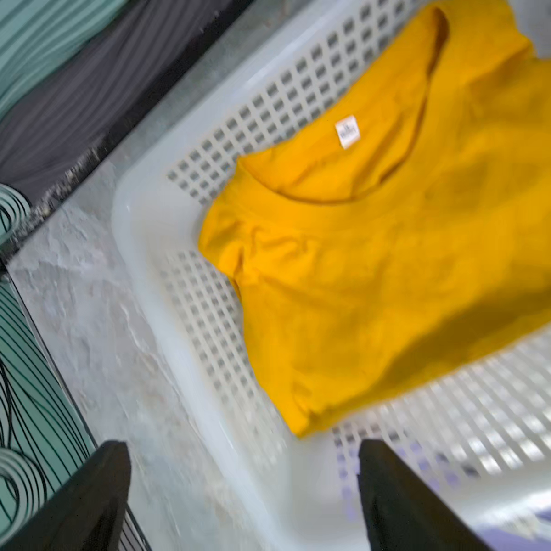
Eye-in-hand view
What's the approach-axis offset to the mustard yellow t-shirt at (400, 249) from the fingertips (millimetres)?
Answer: Around 152 millimetres to go.
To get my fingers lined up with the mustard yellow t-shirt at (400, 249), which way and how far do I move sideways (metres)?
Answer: Roughly 0.117 metres right for the mustard yellow t-shirt at (400, 249).
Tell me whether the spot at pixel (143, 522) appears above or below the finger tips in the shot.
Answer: In the shot, the spot at pixel (143, 522) is below the finger tips.
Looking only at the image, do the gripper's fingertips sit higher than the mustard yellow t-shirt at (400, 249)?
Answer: No.
